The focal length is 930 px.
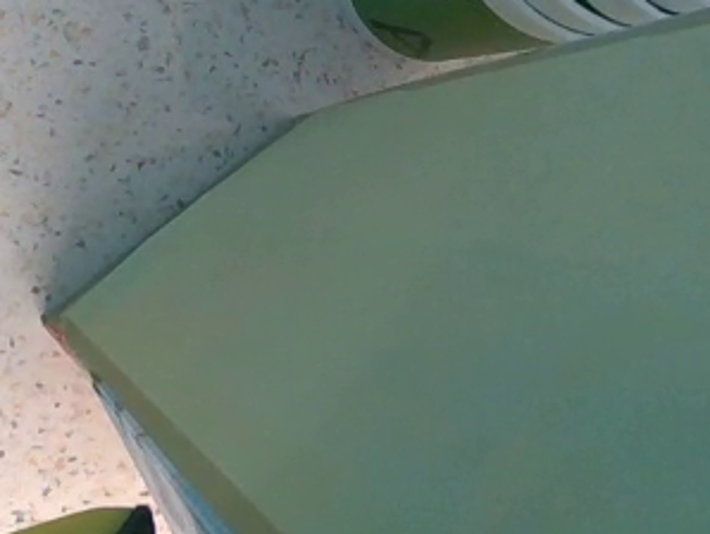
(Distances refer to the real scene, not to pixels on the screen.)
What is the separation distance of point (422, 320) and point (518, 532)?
44mm

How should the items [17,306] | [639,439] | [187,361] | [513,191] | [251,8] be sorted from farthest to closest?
[251,8] > [17,306] > [187,361] > [513,191] > [639,439]

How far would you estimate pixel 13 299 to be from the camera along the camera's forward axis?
28.7 cm

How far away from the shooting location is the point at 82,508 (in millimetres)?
299

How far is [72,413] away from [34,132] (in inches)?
3.55

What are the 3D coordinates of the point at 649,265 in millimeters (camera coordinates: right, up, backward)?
(31, 0, -98)

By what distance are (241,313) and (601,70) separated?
0.243ft

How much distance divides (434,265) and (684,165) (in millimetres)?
37

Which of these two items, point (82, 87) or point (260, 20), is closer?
point (82, 87)

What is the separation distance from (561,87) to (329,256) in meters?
0.049

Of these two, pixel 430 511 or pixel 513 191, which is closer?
pixel 430 511

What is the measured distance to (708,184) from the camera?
0.103 metres

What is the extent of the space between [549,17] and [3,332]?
18.7 centimetres

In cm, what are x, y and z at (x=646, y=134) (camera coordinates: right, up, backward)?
(3.8, 1.7, -12.2)

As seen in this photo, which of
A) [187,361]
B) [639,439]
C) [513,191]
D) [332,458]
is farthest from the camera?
[187,361]

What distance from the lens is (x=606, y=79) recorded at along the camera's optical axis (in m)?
0.147

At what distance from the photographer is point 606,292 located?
99 millimetres

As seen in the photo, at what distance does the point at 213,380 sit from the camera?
5.74 inches

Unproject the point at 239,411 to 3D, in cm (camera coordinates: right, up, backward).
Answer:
(-1.6, -2.0, -13.0)

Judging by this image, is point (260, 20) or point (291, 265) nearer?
point (291, 265)

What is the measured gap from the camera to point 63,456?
296 millimetres

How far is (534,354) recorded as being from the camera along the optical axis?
98 mm

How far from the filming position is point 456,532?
82 mm
